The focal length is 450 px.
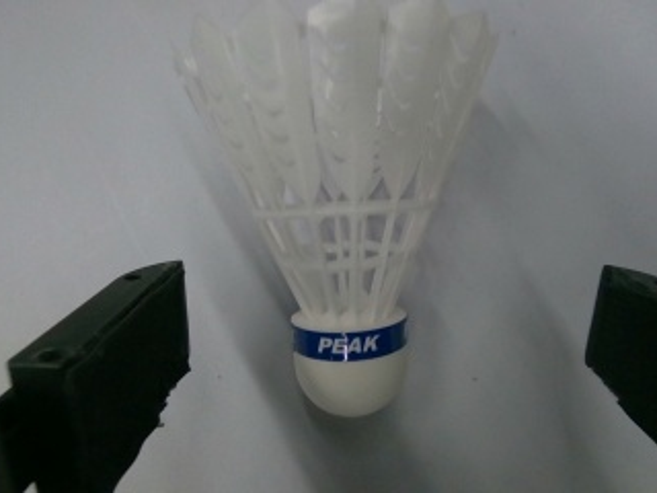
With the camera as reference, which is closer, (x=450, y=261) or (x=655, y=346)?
(x=655, y=346)

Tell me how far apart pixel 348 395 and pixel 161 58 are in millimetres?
108

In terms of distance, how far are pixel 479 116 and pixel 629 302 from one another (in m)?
0.065

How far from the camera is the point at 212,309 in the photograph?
0.392 ft

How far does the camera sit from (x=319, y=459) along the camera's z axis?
0.364ft

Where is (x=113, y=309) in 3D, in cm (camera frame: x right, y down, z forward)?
(-3.3, 1.0, 6.9)

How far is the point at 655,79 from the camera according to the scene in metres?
0.117

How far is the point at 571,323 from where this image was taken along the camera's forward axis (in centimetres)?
11.0

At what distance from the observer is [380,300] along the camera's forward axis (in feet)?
0.318

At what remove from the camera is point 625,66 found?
118mm

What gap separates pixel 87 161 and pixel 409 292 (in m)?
0.098

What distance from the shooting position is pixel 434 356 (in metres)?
0.112

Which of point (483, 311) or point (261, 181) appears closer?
point (261, 181)

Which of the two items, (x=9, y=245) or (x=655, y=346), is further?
(x=9, y=245)

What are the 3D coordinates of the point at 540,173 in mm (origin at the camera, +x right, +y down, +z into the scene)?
(56, -19, 116)

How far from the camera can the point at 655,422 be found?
0.070 metres
